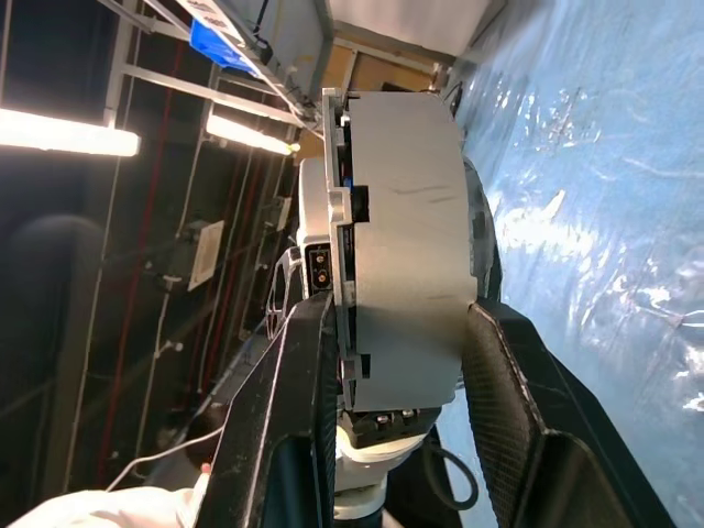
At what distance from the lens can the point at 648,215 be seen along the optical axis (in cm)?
24.0

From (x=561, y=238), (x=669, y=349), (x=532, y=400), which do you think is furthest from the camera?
(x=561, y=238)

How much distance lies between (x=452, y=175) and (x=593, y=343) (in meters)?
0.209

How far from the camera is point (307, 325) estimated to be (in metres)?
0.078

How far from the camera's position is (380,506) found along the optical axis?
0.957 ft

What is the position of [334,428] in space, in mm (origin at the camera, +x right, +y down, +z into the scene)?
(-2, 29, 76)

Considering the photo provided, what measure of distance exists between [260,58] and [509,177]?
44.0 cm

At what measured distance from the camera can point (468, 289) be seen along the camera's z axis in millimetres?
88

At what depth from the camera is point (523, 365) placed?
69 mm

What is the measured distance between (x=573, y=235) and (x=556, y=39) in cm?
28.1

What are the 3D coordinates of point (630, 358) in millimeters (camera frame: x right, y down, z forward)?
(143, 47, 219)

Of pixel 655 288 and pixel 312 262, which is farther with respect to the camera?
pixel 655 288

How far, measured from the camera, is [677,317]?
7.85 inches

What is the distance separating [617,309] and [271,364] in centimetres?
23.4

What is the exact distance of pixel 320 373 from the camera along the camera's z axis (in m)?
0.068

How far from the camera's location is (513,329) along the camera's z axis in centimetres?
7.6

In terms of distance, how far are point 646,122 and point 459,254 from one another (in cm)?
25.7

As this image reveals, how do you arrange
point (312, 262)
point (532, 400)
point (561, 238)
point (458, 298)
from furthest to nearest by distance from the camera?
point (561, 238), point (312, 262), point (458, 298), point (532, 400)

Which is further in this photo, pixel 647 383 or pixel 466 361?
pixel 647 383

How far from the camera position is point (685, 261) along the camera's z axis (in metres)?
0.204

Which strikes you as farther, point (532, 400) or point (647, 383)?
point (647, 383)

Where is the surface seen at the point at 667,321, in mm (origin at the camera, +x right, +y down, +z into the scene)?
(150, 26, 204)

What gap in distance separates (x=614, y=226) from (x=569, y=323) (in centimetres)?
6.7
